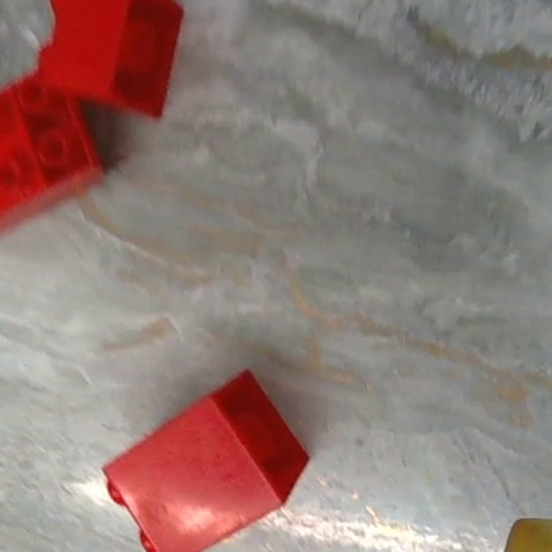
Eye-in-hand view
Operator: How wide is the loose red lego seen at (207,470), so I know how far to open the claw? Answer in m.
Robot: 0.031 metres
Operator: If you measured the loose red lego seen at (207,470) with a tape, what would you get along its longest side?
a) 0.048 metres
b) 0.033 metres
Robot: a
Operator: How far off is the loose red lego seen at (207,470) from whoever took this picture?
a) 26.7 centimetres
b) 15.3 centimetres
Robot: b
